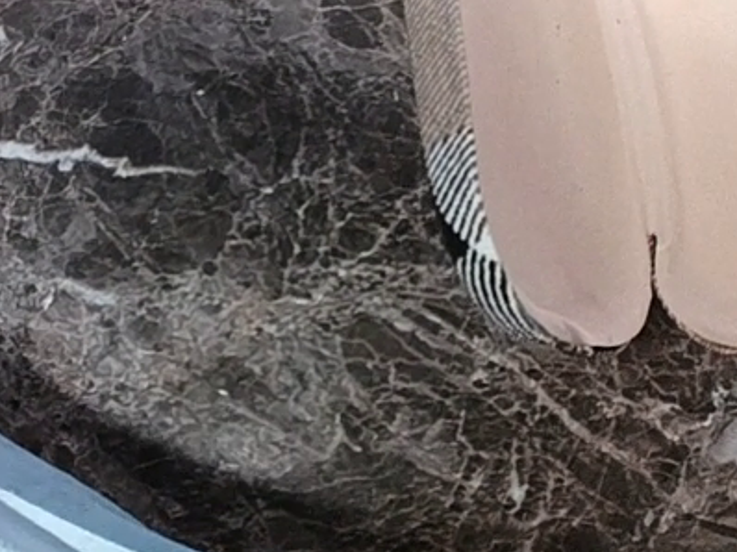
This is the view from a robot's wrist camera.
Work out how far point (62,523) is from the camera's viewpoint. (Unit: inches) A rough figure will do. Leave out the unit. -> 4
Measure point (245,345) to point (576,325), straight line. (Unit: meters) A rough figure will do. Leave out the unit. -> 0.07
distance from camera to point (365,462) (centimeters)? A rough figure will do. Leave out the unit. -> 13
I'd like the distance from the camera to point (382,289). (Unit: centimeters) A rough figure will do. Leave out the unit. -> 13
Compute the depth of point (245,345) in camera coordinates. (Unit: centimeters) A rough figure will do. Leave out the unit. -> 13
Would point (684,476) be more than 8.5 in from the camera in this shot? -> no
